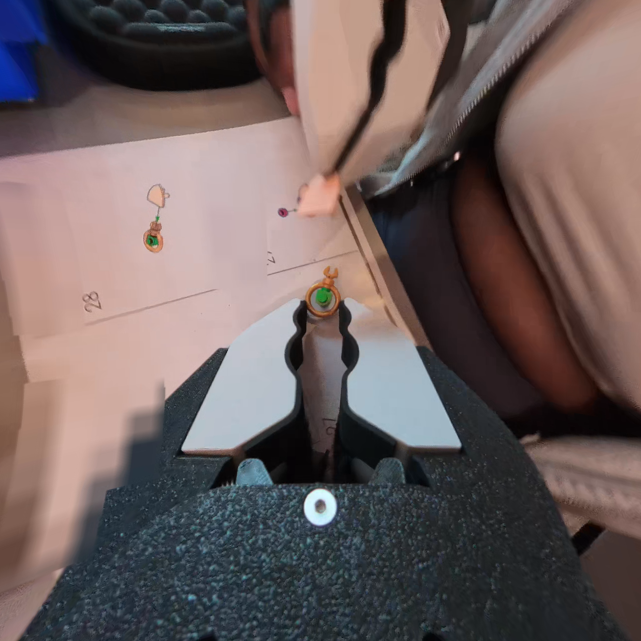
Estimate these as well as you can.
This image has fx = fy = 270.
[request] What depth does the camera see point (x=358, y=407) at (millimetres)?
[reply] 73
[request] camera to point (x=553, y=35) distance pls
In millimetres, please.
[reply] 143
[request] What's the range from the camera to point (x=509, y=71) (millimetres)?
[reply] 157
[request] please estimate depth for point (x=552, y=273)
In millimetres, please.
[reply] 176
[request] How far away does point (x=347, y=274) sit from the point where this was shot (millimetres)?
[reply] 158
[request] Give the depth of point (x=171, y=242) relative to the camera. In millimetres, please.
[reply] 141
